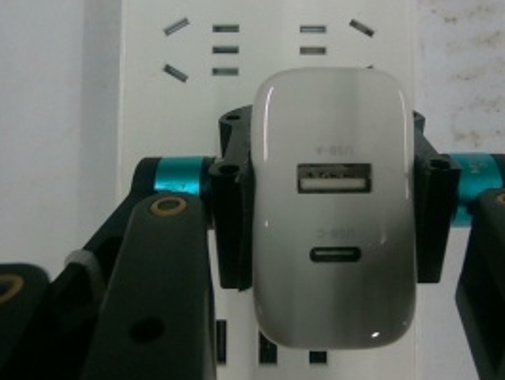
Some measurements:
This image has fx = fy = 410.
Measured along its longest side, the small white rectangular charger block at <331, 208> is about 0.060 meters.
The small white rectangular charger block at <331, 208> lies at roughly 0.088 meters from the camera.
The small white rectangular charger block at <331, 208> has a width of 0.034 meters.
